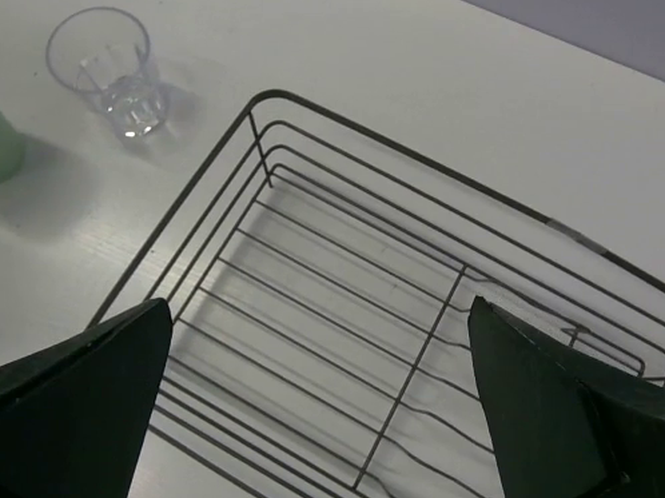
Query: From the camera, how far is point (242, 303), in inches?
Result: 18.2 inches.
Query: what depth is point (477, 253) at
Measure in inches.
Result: 19.0 inches.
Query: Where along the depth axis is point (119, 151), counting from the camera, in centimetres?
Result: 49.9 centimetres.
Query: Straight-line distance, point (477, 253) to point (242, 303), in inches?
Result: 8.6 inches.
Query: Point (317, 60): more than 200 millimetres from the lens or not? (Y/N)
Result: Y.
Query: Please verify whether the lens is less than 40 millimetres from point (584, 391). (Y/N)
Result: N.
